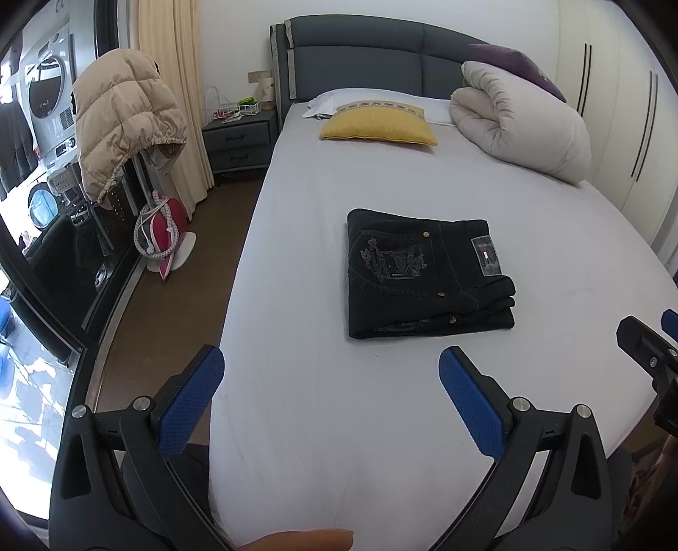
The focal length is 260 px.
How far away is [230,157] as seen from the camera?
1550 mm

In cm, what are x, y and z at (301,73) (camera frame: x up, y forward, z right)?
(131.9, 128.5, -19.9)

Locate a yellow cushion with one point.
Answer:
(376, 127)

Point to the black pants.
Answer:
(423,276)

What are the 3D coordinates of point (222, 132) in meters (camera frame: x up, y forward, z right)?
(0.941, 1.377, -0.703)

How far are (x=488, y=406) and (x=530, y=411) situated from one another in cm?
1.5

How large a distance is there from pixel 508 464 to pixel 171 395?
0.096 m

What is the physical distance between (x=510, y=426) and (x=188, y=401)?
0.331 feet

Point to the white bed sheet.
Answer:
(382, 423)

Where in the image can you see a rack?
[142,176]

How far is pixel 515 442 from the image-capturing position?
0.045m

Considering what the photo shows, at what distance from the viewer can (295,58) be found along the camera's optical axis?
1211 millimetres

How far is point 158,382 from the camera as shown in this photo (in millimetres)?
827

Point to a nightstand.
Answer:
(239,139)

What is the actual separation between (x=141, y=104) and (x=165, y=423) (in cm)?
133.3

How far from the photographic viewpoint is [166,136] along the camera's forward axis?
0.933 metres

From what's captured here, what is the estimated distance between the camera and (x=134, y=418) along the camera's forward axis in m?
0.050

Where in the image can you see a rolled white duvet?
(521, 127)

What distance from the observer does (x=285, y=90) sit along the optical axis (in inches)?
53.71

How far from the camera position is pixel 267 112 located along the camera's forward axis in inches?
56.84
